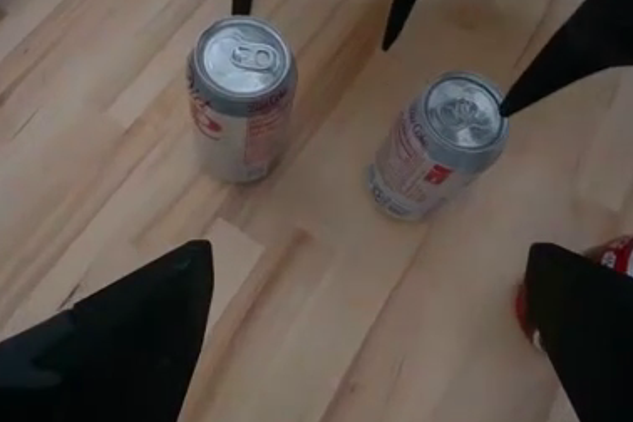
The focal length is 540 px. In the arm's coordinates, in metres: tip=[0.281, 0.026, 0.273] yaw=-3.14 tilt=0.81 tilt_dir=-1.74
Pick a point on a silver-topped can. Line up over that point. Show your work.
Silver-topped can: at (439, 144)
Going straight down, the gripper lands at: (266, 386)
Gap right in the picture ≈ 0.082 m
Gap up in the picture ≈ 0.120 m
Picture right, in the arm's axes = (cos(yaw), sin(yaw)) = (cos(-3.14), sin(-3.14)) = (-1.000, -0.002)
Picture up, in the arm's axes = (-sin(yaw), cos(yaw)) = (0.002, -1.000)
Move = gap right × picture right + gap up × picture up = 0.082 × (-1.000, -0.002) + 0.120 × (0.002, -1.000) = (-0.082, -0.120) m
Goal = tip + move = (0.281, 0.026) + (-0.082, -0.120) = (0.199, -0.094) m
Distance to move = √((-0.082)² + (-0.120)²) = 0.145 m
Already lined up (within 0.02 m)? 0.145 ≥ 0.02, so no
